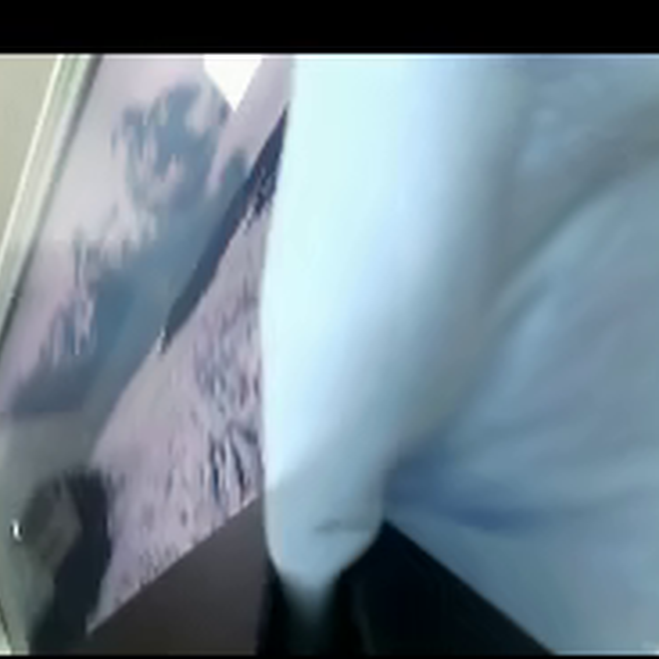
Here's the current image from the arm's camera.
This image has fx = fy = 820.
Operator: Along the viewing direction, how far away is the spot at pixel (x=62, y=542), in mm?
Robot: Its depth is about 1051 mm.
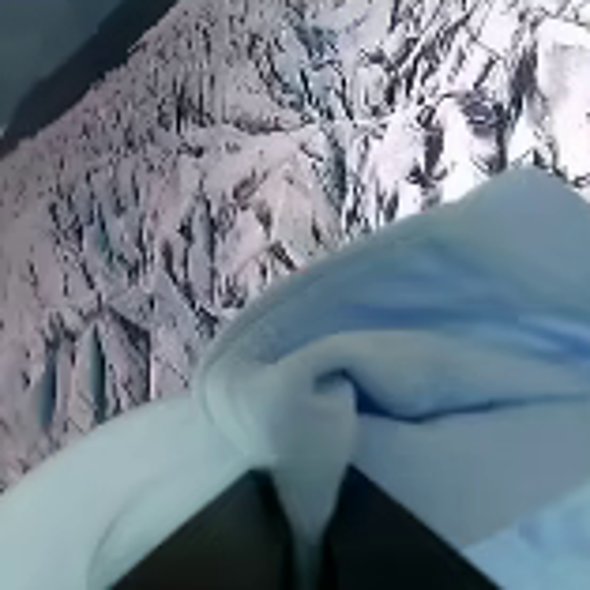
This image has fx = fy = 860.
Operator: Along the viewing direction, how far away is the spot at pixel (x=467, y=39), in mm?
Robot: Its depth is about 342 mm.
